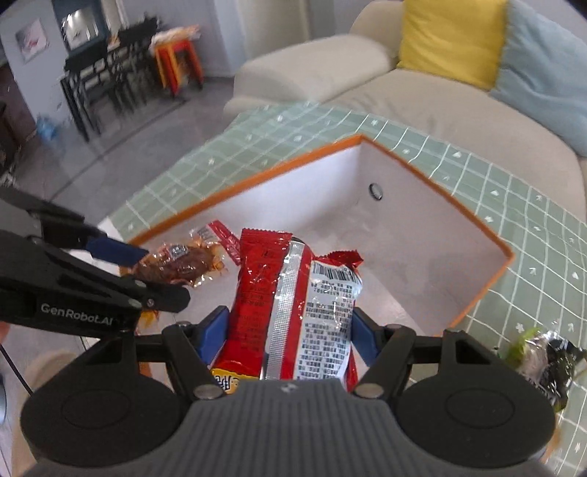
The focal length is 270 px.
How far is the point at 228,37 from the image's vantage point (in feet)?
5.345

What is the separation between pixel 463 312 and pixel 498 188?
0.360m

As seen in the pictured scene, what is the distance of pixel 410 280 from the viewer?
0.967ft

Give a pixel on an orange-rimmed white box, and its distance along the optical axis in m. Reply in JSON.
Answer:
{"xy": [431, 186], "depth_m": 0.235}

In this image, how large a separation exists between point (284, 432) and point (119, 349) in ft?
0.202

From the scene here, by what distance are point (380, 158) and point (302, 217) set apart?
11.9cm

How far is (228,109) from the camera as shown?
0.738 metres

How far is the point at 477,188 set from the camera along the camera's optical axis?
1.244 ft

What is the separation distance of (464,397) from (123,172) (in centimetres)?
175.4

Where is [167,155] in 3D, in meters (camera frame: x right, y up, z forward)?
(-0.685, 0.516, 1.374)

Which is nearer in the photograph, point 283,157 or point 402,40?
point 283,157

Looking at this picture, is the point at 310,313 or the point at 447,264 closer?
the point at 310,313

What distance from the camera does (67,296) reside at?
0.076 meters

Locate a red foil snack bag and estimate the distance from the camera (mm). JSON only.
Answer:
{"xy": [294, 305], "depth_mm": 131}

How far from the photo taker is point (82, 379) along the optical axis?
5.0cm

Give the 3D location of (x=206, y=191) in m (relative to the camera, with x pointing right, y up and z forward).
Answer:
(-0.141, 0.094, 0.442)

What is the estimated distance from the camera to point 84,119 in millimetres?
2075

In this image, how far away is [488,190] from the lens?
37.4 cm

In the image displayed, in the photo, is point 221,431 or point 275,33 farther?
point 275,33
